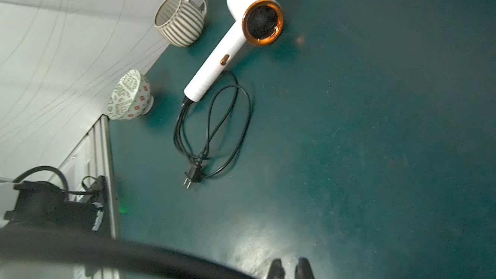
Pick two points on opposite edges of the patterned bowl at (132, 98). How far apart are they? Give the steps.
True size ≈ 9.2 cm
Edge pixels: (120, 119), (145, 77)
Apparent size = √((145 - 120)² + (119 - 77)²) = 49 px
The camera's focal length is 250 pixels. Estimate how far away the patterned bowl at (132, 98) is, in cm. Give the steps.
Distance from the camera = focal length · true size / apparent size = 250 · 9.2 / 49 = 46.9 cm
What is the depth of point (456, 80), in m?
0.254
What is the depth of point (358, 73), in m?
0.316
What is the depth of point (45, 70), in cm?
57.2
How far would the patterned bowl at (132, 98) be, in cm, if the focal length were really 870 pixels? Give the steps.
Distance from the camera = focal length · true size / apparent size = 870 · 9.2 / 49 = 163.3 cm
